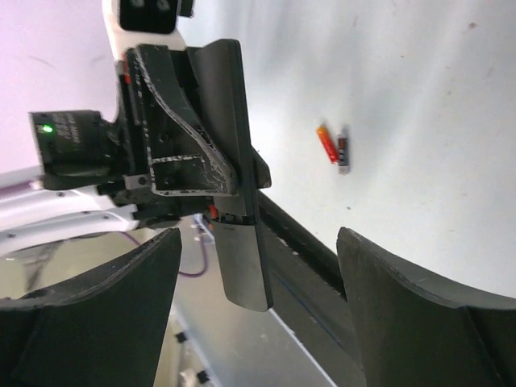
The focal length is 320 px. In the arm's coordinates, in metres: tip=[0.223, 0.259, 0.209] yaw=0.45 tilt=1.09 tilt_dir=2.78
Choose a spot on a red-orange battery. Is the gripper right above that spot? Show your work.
Red-orange battery: pixel (323, 133)
Going straight down, the gripper lands at: (444, 187)
Offset right in the picture ≈ -0.121 m
Offset up in the picture ≈ 0.045 m
Picture right, in the arm's axes = (cos(yaw), sin(yaw)) = (cos(0.45), sin(0.45)) = (0.900, 0.435)
Picture up, in the arm's axes = (-sin(yaw), cos(yaw)) = (-0.435, 0.900)
Move = offset right * picture right + offset up * picture up = -0.121 * (0.900, 0.435) + 0.045 * (-0.435, 0.900) = (-0.128, -0.012) m
Target = tip + move = (0.223, 0.259) + (-0.128, -0.012) = (0.095, 0.247) m
Length of the move = sqrt((-0.128)^2 + (-0.012)^2) = 0.129 m
Lined up (within 0.02 m)? 0.129 >= 0.02, so no
